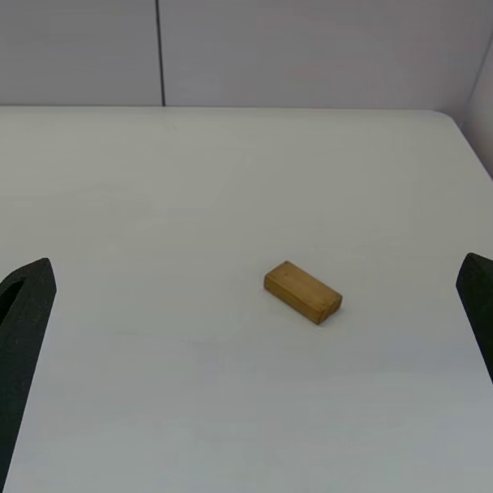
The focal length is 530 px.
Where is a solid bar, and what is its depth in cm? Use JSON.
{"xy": [302, 293], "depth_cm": 39.5}
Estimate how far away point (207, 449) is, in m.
0.31
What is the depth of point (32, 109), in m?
0.69
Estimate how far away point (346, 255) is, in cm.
44.9
